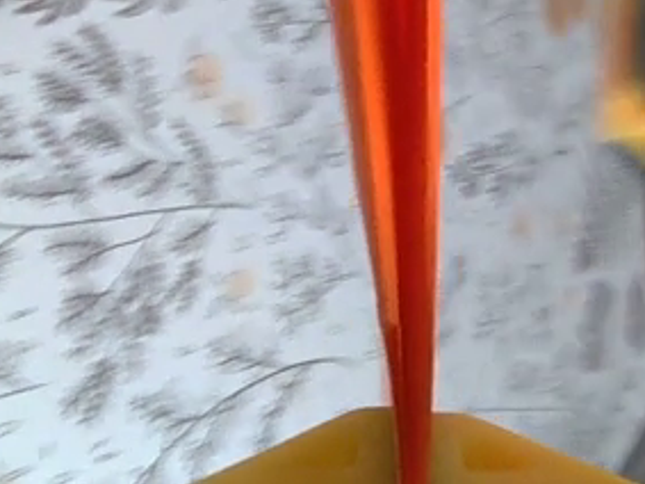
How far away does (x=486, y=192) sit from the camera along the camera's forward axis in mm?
437

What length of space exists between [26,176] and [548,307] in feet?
1.13

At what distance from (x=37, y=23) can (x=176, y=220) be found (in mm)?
71

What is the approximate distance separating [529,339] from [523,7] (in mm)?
180

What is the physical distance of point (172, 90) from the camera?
26.6 cm

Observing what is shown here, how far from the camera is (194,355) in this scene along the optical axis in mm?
279

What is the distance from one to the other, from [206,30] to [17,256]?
0.09 m

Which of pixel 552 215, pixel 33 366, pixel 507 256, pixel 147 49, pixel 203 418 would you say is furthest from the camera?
pixel 552 215

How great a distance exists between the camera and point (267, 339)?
305 millimetres

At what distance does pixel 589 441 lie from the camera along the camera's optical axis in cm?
55.6

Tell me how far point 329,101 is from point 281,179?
0.134 feet

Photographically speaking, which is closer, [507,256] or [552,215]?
[507,256]

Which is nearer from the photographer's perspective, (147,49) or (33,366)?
(33,366)

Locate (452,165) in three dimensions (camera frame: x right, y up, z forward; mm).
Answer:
(60, 36, 408)

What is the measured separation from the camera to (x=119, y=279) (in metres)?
0.25

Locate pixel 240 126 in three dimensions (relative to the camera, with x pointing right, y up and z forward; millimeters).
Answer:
(-26, 38, 291)

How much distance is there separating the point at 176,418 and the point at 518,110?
0.27 metres

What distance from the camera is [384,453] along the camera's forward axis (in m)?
0.08

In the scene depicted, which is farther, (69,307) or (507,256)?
(507,256)

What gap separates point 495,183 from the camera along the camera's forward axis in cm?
44.5

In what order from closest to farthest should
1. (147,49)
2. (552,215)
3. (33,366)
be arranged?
1. (33,366)
2. (147,49)
3. (552,215)

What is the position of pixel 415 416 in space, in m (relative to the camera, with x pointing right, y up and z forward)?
(0.008, -0.014, 0.074)

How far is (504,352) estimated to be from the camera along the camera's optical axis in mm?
456
